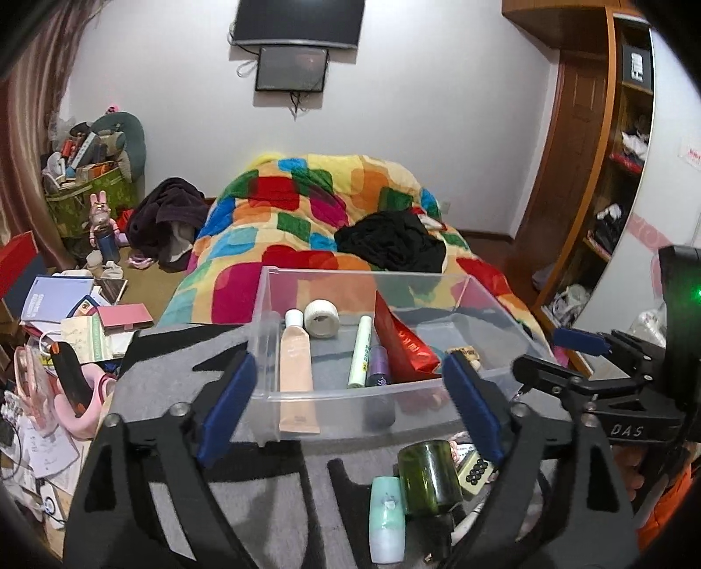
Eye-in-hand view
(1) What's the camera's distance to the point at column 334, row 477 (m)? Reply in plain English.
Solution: From where the picture was taken, the point at column 334, row 477 is about 0.17 metres away.
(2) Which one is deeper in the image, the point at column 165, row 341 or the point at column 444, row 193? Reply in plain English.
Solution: Of the point at column 444, row 193 and the point at column 165, row 341, the one sitting further away is the point at column 444, row 193.
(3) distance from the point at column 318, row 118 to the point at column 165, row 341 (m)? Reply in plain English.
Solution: The distance of the point at column 318, row 118 from the point at column 165, row 341 is about 1.60 metres.
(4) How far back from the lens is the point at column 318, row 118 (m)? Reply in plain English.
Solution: Along the camera's viewing axis, the point at column 318, row 118 is 1.43 metres out.
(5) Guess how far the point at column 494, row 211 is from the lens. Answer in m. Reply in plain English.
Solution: Relative to the camera, the point at column 494, row 211 sits at a depth of 2.15 metres.
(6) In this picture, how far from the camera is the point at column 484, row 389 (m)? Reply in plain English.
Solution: The distance between the lens and the point at column 484, row 389 is 0.08 metres.
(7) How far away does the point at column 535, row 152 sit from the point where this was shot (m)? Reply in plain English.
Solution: Relative to the camera, the point at column 535, row 152 sits at a depth of 1.80 metres.
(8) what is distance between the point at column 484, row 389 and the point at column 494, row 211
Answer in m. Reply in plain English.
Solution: Straight-line distance, the point at column 484, row 389 to the point at column 494, row 211: 2.52 metres.
